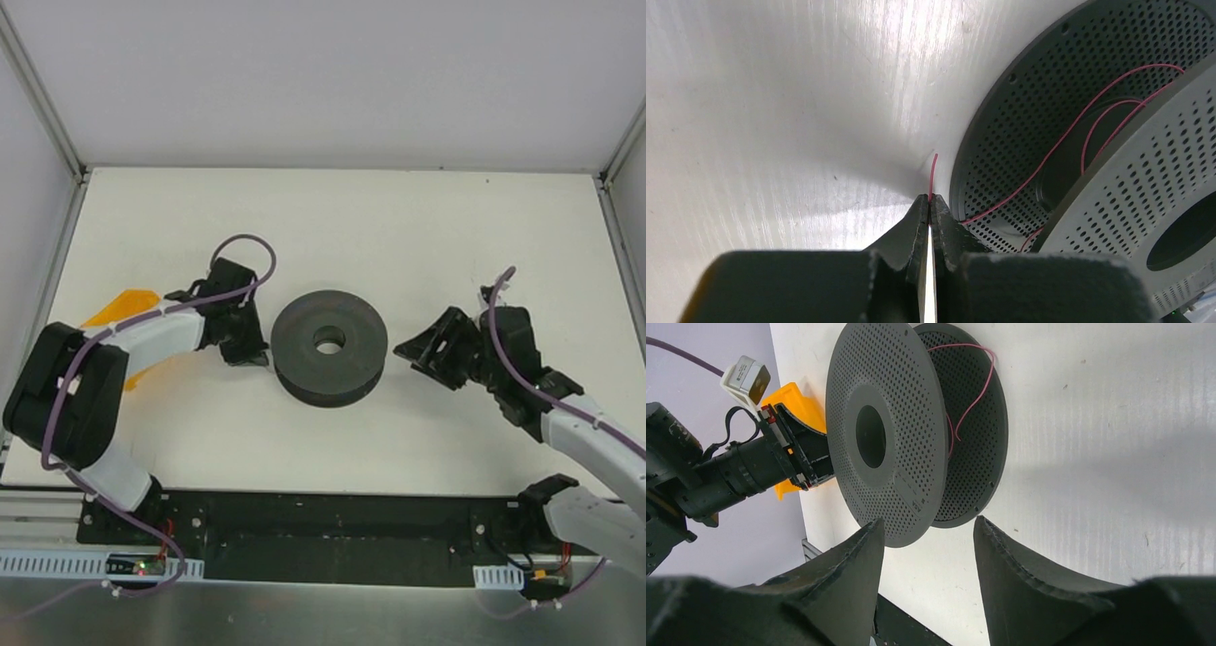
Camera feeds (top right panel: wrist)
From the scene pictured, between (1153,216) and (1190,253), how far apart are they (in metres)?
0.069

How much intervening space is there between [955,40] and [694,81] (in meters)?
0.094

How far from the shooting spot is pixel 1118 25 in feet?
0.447

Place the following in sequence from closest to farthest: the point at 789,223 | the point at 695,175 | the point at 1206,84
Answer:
1. the point at 1206,84
2. the point at 695,175
3. the point at 789,223

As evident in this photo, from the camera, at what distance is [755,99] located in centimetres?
10.3

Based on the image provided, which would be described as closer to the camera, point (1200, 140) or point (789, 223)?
point (1200, 140)

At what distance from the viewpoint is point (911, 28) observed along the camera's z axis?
10.9cm

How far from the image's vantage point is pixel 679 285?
13.3 cm

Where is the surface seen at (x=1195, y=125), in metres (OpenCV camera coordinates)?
(0.086, -0.015, 0.092)

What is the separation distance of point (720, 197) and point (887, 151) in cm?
7.1

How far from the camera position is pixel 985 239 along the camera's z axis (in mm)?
190

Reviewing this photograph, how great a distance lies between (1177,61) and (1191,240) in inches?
4.02

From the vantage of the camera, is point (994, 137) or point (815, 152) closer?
point (815, 152)

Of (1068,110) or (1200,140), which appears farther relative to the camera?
(1068,110)

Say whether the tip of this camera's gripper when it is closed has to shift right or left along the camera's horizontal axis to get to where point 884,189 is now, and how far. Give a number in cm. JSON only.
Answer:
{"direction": "left", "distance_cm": 2.2}

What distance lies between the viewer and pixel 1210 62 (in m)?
0.080

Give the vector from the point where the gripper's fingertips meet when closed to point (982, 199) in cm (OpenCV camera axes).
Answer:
(3.1, -0.1, 1.9)

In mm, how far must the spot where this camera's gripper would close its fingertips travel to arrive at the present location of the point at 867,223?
34

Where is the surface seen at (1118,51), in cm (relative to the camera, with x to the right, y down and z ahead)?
(9.7, -6.1, 14.6)

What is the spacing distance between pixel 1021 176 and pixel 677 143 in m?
0.159

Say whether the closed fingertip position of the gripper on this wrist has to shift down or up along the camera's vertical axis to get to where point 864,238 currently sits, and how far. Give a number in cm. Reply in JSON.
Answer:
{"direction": "down", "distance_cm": 2.0}

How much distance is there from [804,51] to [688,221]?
0.282 feet

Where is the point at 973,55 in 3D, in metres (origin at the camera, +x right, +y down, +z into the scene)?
(0.018, -0.049, 0.123)

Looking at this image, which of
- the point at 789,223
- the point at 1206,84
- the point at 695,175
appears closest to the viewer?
the point at 1206,84

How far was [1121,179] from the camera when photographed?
3.74 inches

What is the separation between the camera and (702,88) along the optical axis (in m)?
0.096

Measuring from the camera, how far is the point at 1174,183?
4.25 inches
